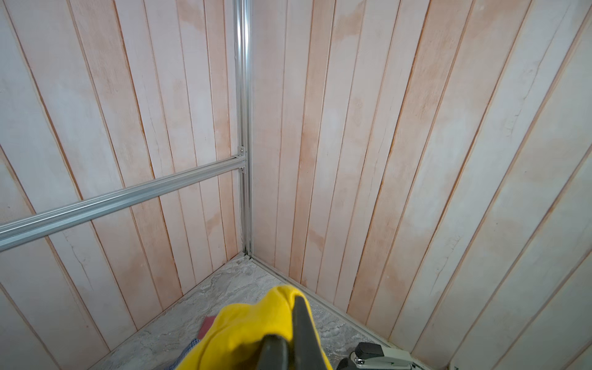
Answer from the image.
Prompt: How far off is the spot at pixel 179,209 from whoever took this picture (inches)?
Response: It's 23.8 inches away.

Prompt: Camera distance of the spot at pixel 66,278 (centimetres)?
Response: 43.2 centimetres from the camera.

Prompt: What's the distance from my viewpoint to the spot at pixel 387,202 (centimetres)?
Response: Around 52.4 centimetres.

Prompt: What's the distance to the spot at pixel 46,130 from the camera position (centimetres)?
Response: Around 36.0 centimetres.

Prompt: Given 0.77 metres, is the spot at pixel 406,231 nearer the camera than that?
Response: yes

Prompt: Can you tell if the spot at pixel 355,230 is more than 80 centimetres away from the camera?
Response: no

